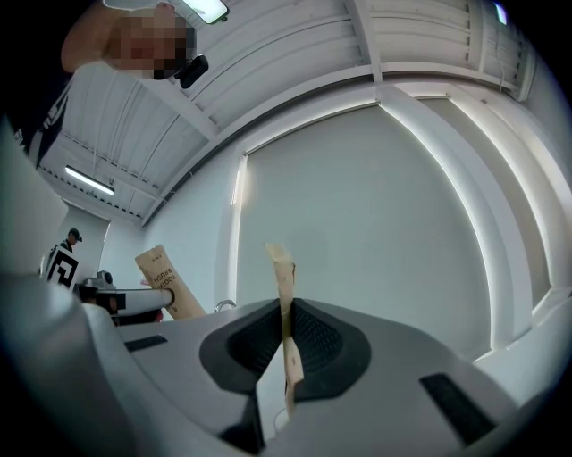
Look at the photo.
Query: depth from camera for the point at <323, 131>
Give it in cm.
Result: 107.7
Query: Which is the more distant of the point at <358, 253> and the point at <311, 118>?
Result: point at <311, 118>
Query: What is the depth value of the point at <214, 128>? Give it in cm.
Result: 133.4
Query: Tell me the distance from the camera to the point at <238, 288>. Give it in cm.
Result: 93.3
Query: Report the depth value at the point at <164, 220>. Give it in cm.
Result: 197.1
